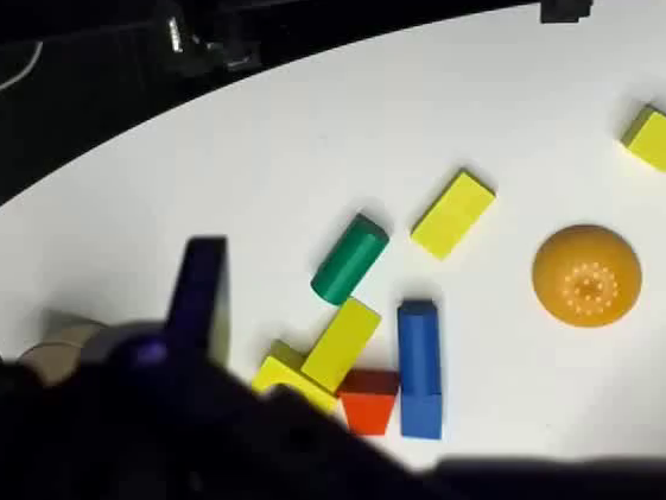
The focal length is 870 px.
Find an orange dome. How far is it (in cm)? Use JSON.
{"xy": [587, 276], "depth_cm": 58.4}
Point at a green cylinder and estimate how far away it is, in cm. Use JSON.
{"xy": [349, 260], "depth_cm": 61.3}
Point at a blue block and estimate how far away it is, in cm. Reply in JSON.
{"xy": [419, 364], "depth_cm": 60.8}
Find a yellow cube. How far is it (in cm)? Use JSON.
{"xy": [658, 139], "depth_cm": 55.6}
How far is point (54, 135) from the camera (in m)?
1.584
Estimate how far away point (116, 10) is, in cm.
56.0
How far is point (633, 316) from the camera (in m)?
0.594
